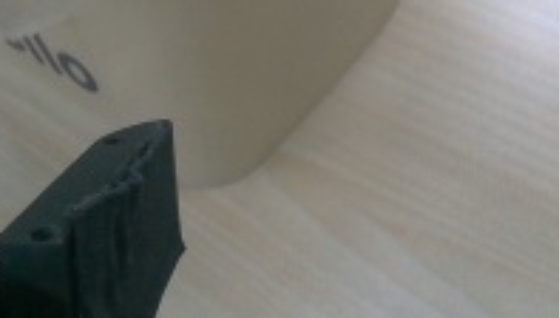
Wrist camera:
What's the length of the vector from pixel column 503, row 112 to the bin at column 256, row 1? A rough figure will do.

around 11 centimeters

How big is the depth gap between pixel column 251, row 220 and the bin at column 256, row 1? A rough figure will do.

around 5 centimeters

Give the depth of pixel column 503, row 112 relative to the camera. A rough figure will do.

around 23 centimeters

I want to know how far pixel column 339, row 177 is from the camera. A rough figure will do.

around 22 centimeters

